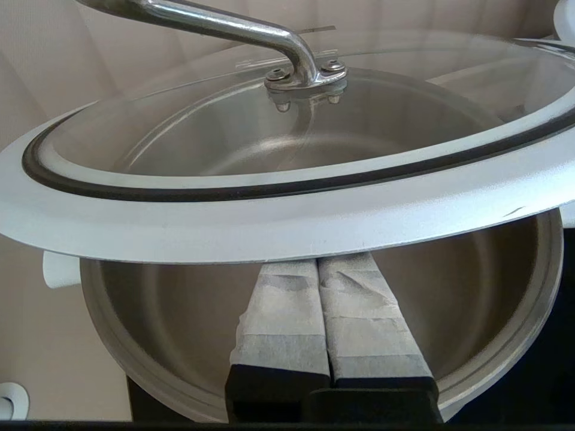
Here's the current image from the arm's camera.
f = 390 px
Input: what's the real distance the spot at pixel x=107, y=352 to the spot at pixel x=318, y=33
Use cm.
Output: Approx. 40.5 cm
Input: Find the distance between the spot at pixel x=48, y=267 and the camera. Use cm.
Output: Approx. 28.6 cm
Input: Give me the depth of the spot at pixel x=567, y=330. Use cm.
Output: Approx. 33.4 cm
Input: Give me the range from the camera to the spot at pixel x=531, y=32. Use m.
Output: Approx. 0.553 m
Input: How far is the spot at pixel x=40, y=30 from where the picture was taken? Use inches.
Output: Approx. 14.6 in
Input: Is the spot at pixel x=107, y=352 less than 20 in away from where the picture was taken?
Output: Yes
